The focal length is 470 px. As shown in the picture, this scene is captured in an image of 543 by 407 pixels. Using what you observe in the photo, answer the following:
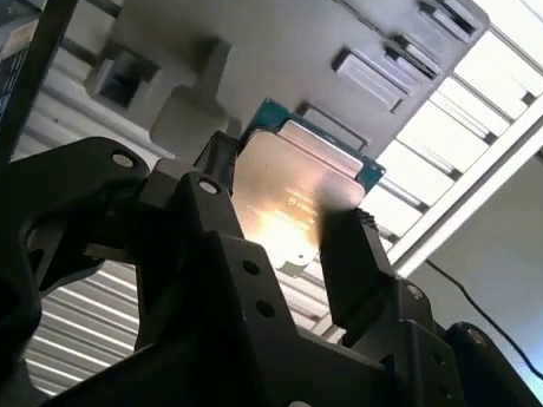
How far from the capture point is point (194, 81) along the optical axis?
343 mm

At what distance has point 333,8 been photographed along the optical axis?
0.319 m

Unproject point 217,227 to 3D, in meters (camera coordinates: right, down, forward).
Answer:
(-0.011, 0.005, 0.094)

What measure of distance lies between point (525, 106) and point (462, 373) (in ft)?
1.070

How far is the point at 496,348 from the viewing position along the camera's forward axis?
110mm

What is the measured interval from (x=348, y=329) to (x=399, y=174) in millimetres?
289

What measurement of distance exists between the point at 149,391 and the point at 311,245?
0.298ft

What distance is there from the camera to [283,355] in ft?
0.231

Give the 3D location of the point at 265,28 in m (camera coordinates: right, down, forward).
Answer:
(-0.005, -0.121, 0.325)

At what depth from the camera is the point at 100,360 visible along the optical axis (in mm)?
505

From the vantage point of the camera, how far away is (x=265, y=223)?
14.2cm

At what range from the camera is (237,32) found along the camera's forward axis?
0.326m

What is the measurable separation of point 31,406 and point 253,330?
3.2 centimetres

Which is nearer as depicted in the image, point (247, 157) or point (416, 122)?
point (247, 157)

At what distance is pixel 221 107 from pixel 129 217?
0.263 m

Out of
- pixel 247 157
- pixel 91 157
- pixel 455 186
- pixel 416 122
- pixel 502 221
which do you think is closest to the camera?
pixel 91 157

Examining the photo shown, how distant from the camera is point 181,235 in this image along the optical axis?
97 millimetres

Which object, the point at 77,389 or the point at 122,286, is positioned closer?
the point at 77,389

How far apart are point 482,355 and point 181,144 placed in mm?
294

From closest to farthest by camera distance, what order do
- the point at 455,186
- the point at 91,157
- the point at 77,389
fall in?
the point at 77,389 → the point at 91,157 → the point at 455,186

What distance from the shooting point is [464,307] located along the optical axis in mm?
1575

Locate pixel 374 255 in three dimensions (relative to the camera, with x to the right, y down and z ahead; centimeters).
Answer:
(2.8, 1.4, 12.8)
